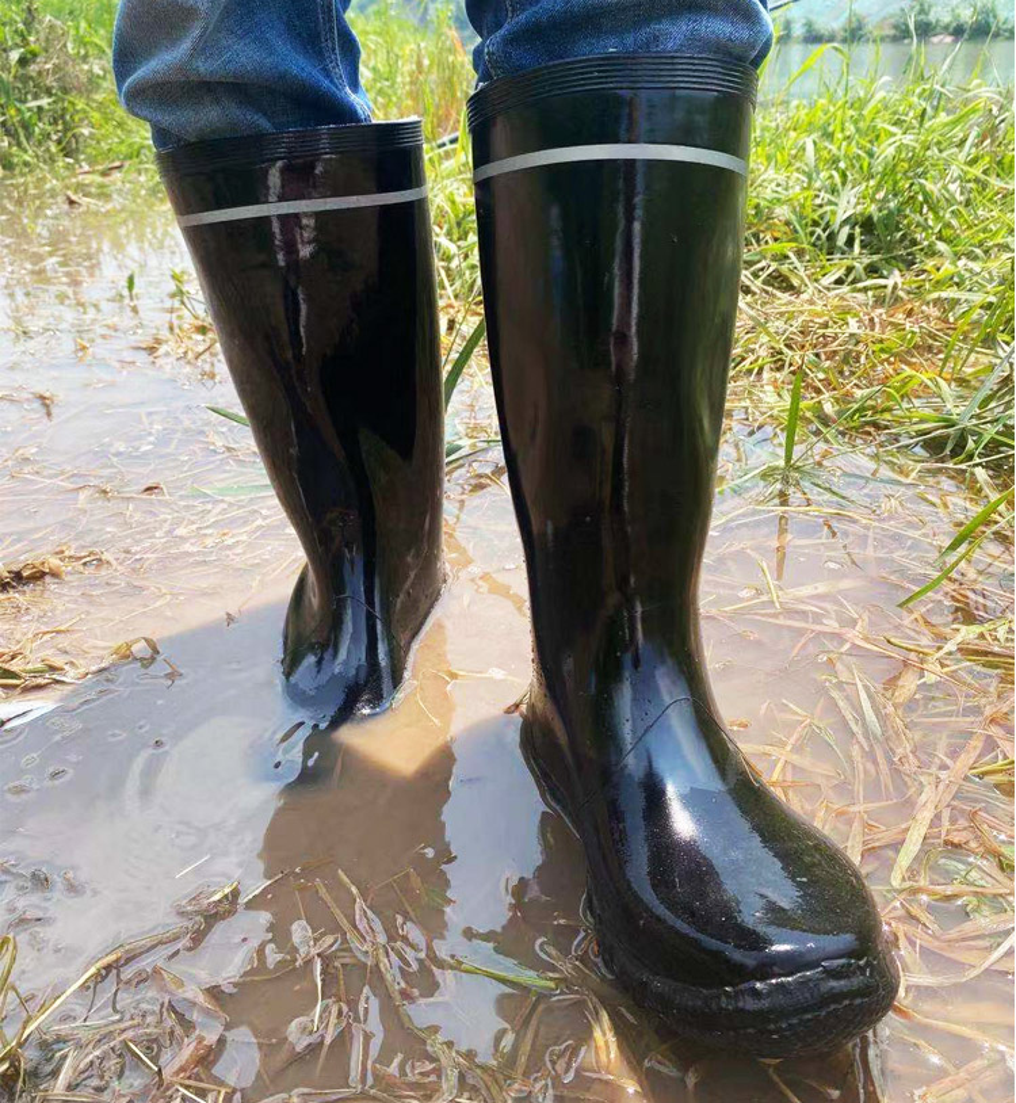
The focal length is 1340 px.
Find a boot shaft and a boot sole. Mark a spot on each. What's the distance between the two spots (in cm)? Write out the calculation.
Boot shaft: pixel (611, 334), depth ≈ 61.7 cm
Boot sole: pixel (744, 1004), depth ≈ 56.9 cm
Difference in the image plane ≈ 29.6 cm
Depth difference = 61.7 − 56.9 = 4.8 cm
Total distance = √(difference in the image plane² + depth difference²) = √(29.6² + 4.8²) = 30.0 cm
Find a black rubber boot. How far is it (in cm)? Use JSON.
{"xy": [633, 544], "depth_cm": 65.2}
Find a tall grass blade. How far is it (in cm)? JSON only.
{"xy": [462, 361], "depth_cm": 105.1}
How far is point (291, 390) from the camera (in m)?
0.764
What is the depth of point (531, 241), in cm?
61.7
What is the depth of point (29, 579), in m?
0.972
